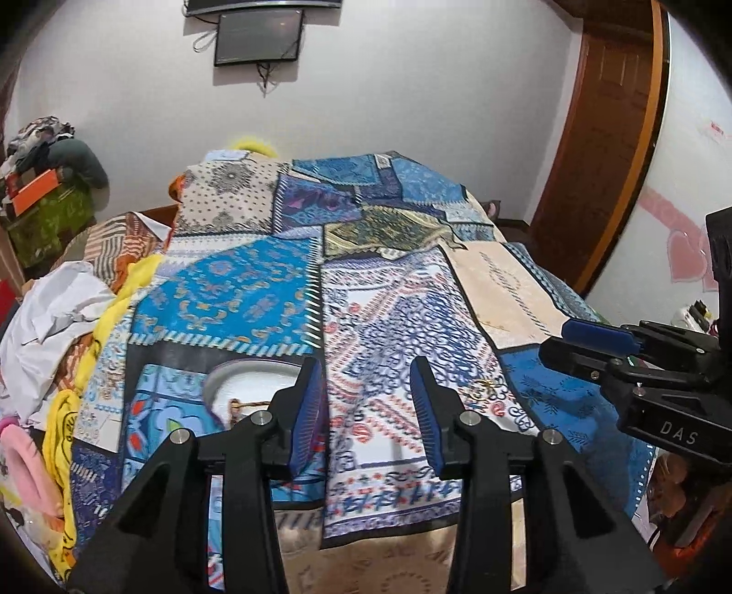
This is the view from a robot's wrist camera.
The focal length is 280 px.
the spot at (x=270, y=124) z-depth: 115 cm.
est. distance the white bowl at (x=249, y=372) to the spot at (x=179, y=124): 143 cm.
farther target (the spot at (x=280, y=310), the white bowl at (x=249, y=372)): The spot at (x=280, y=310).
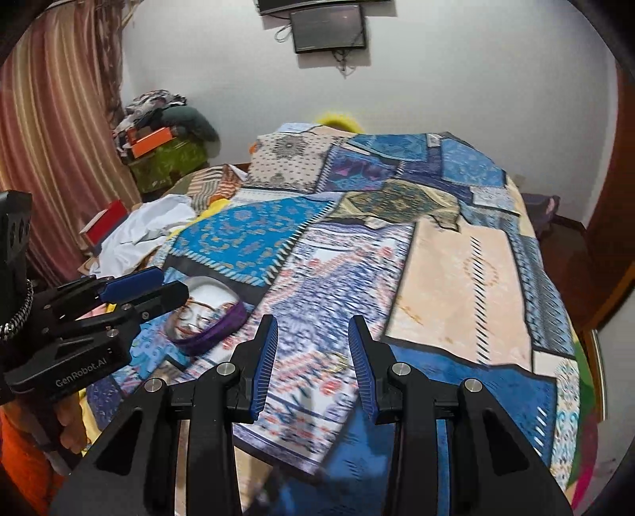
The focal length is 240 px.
the spot at (x=499, y=146) z-depth: 103 cm.
est. distance the spot at (x=316, y=389) to the spot at (x=180, y=180): 128 cm.
farther target (the spot at (x=316, y=389), the spot at (x=316, y=82)): The spot at (x=316, y=82).
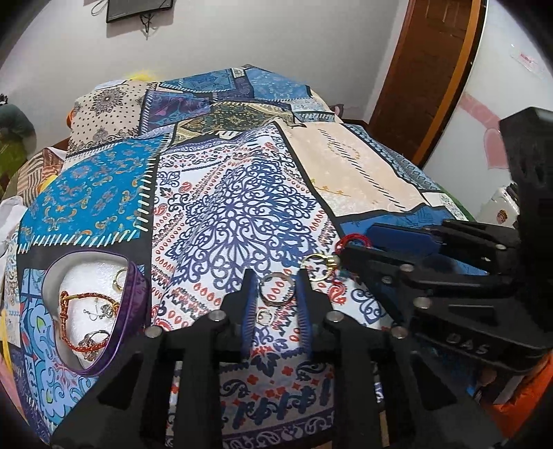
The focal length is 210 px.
the purple-rimmed jewelry box at (x=133, y=304) z-depth: 11 cm.
est. distance the purple-rimmed jewelry box at (x=133, y=304) to the wooden door at (x=424, y=69): 204 cm.
farther target (the wooden door at (x=424, y=69), the spot at (x=227, y=171)): The wooden door at (x=424, y=69).
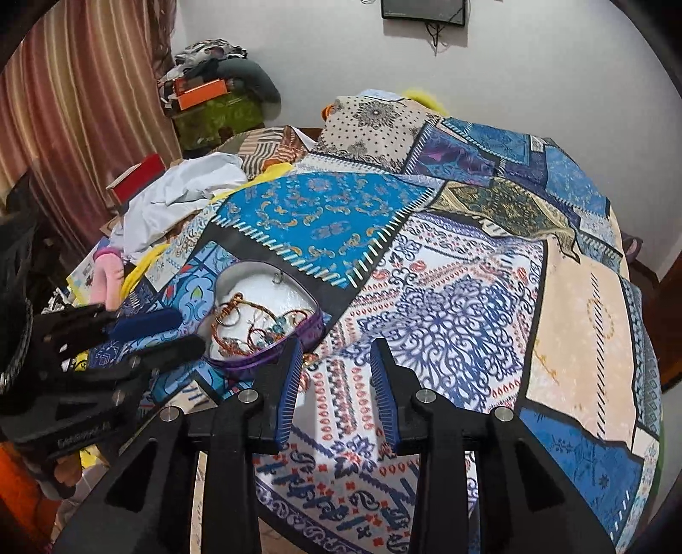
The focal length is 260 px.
the spot at (x=368, y=108) z-depth: 51 cm.
est. distance the bedspread at (x=447, y=298) to the spot at (x=294, y=82): 164 cm.
farther target (the bedspread at (x=447, y=298), the spot at (x=190, y=267)): The spot at (x=190, y=267).
